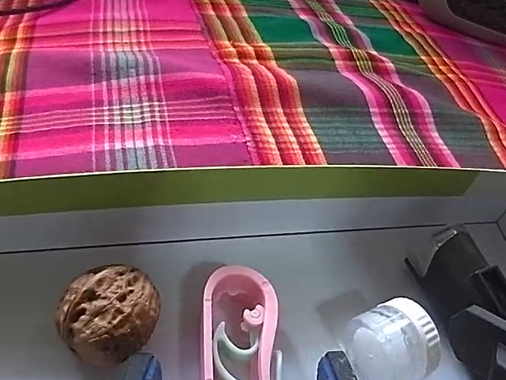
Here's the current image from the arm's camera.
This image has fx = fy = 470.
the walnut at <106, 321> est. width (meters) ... 0.029
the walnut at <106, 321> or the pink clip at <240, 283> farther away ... pink clip
